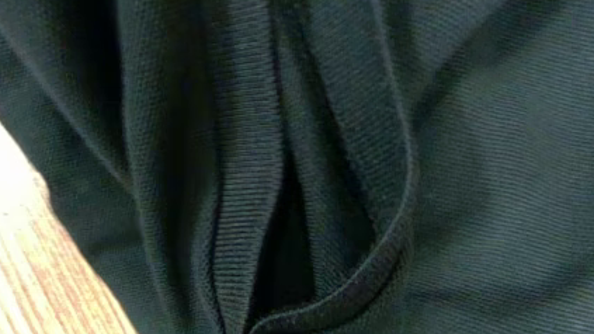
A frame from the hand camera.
(1) Next, the distance between point (584, 330) and point (341, 134). Give it in millimeters. Answer in a sentence.
Solution: Going straight from point (584, 330) to point (341, 134) covers 74 millimeters.
(2) The black shirt seen at (482, 159) is how far from the camera in millimeters? Answer in a sentence.
Solution: The range from the camera to the black shirt seen at (482, 159) is 112 millimeters.
(3) What is the depth value of point (167, 267) in millimeters? Answer in a sentence.
Solution: The camera sees point (167, 267) at a depth of 101 millimeters.
(4) please estimate depth for point (341, 134)
Give it in millimeters. Answer in a sentence.
Solution: The camera is separated from point (341, 134) by 103 millimeters.
(5) Estimate how far from the lens point (360, 205) is. Give it in millimeters. Answer in a sentence.
Solution: Looking through the camera, point (360, 205) is about 103 millimeters away.
(6) Distance of point (510, 104) from the lens in millimeters? Answer in a sentence.
Solution: Measured from the camera, point (510, 104) is 112 millimeters away.
